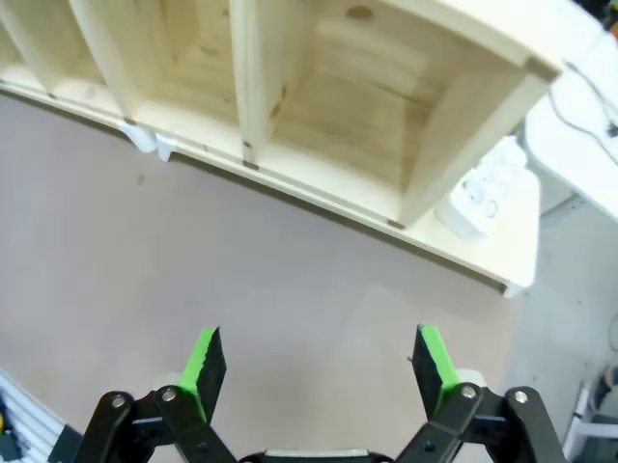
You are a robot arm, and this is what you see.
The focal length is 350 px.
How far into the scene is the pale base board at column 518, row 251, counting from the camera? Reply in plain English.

Close to 43.0 centimeters.

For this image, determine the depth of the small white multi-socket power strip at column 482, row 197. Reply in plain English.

It's about 40.5 centimeters away.

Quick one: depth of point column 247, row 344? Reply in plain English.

Point column 247, row 344 sits about 40.7 centimeters away.

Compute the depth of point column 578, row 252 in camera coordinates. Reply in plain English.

About 151.7 centimeters.

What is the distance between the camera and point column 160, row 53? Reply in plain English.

That's 39.4 centimeters.

